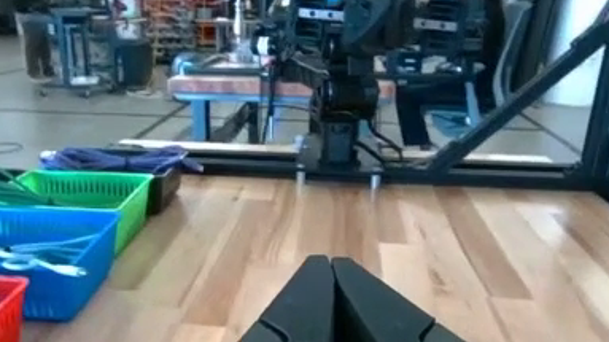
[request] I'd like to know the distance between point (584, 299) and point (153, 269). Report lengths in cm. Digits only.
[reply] 40.5
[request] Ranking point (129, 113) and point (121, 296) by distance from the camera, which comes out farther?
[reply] point (129, 113)
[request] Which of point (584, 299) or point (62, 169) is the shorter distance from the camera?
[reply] point (584, 299)
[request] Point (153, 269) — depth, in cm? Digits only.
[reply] 49.9
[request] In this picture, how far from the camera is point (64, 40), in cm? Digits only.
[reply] 494.4
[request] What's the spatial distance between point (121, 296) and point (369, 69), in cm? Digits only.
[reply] 43.2
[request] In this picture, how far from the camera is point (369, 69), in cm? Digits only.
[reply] 70.1
